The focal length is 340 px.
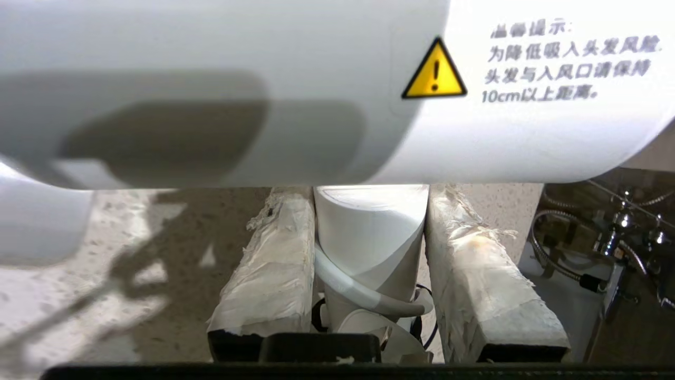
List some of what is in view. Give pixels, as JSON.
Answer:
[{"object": "barrel", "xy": [263, 89]}]

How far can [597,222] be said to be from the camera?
0.535 m
